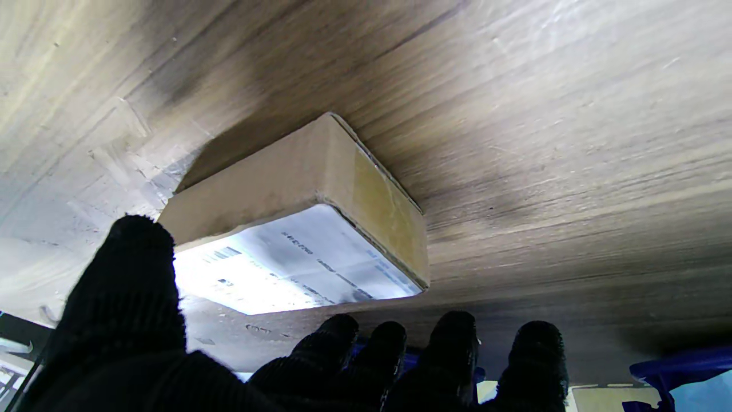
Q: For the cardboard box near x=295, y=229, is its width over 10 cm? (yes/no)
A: no
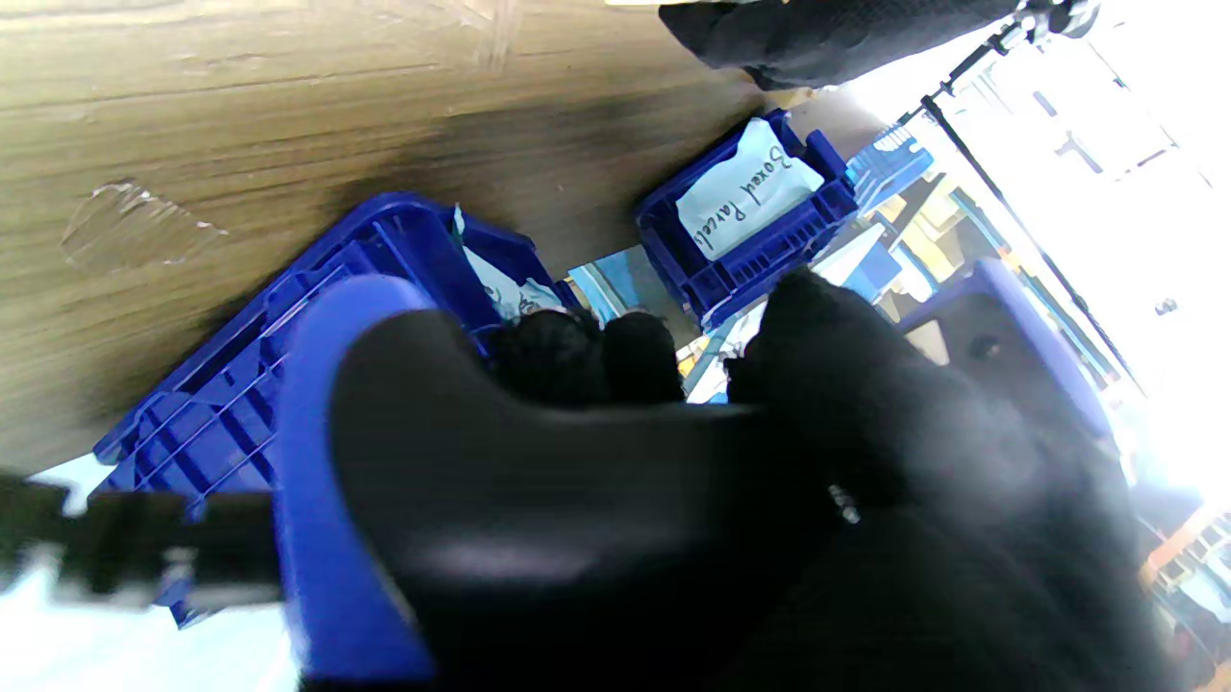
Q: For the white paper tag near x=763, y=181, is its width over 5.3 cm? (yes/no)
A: yes
